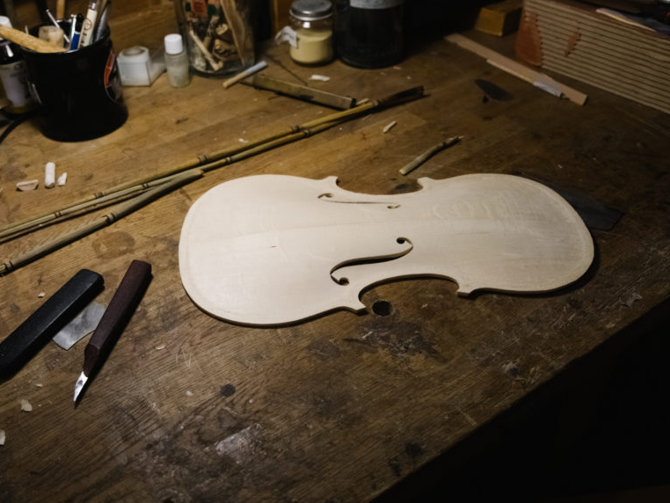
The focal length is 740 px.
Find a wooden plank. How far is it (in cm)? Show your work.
Position in the image: (517, 68)
Edge pixels: (448, 35), (586, 101)
Apparent size = sqrt((586 - 448)**2 + (101 - 35)**2) = 153 px
Actual size ~ 17.4 cm
Distance from the camera = focal length * actual size / apparent size = 740 * 17.4 / 153 = 84.2 cm
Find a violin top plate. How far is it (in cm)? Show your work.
Position in the image: (370, 242)
Edge pixels: (179, 253), (586, 231)
Apparent size = sqrt((586 - 179)**2 + (253 - 231)**2) = 408 px
Actual size ~ 33.9 cm
Distance from the camera = focal length * actual size / apparent size = 740 * 33.9 / 408 = 61.5 cm
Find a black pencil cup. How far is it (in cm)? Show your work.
Position in the image: (76, 91)
Edge pixels: (35, 28), (100, 134)
Apparent size = sqrt((100 - 35)**2 + (134 - 28)**2) = 124 px
Actual size ~ 12.8 cm
Distance from the camera = focal length * actual size / apparent size = 740 * 12.8 / 124 = 76.4 cm
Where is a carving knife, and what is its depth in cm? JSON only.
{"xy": [34, 332], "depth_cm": 57.4}
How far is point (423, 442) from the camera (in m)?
0.510
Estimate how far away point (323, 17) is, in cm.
85.5
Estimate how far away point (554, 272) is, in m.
0.594
